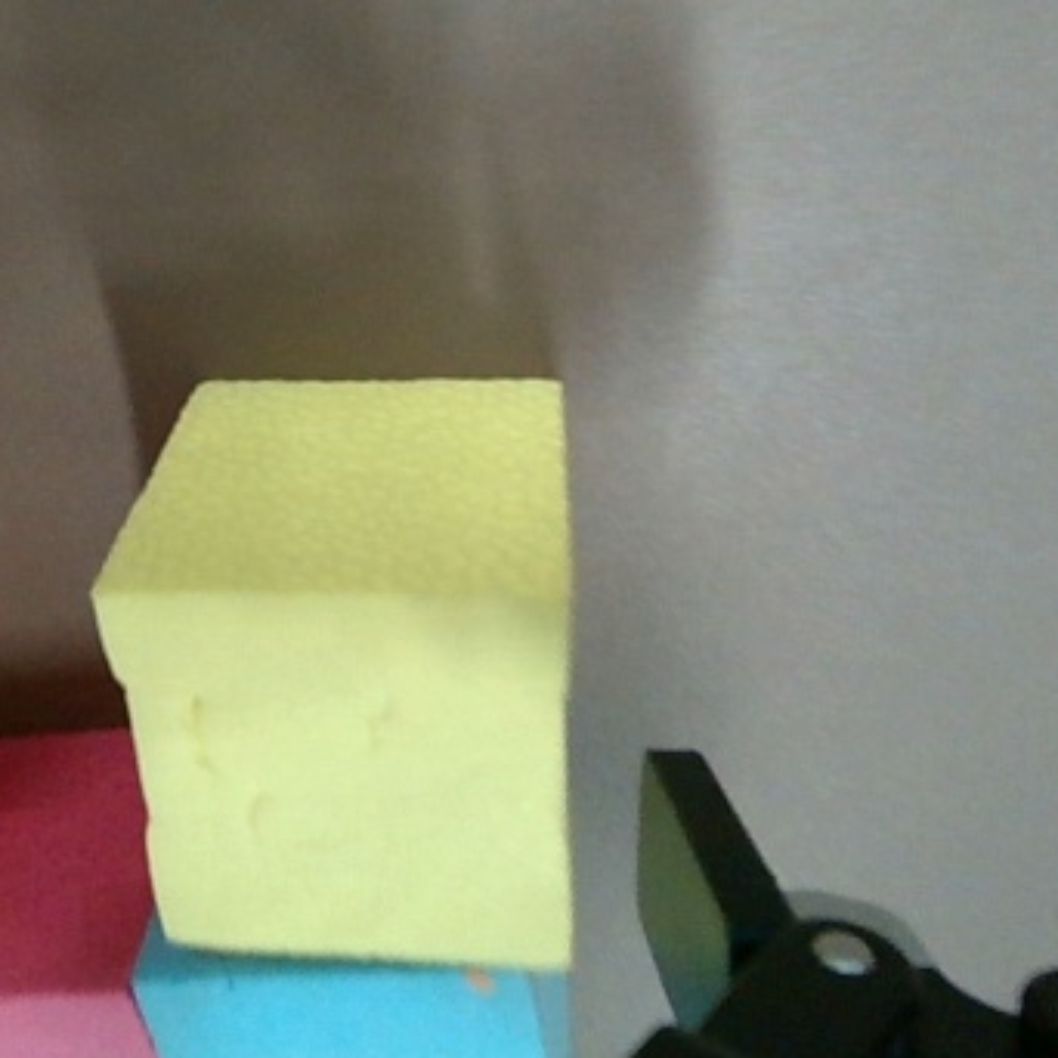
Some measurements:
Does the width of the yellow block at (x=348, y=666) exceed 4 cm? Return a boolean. true
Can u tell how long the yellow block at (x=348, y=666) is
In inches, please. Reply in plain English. At full length, the yellow block at (x=348, y=666) measures close to 3.3 in.
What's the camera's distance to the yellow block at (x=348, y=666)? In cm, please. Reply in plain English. The yellow block at (x=348, y=666) appears at a camera distance of 14.5 cm.
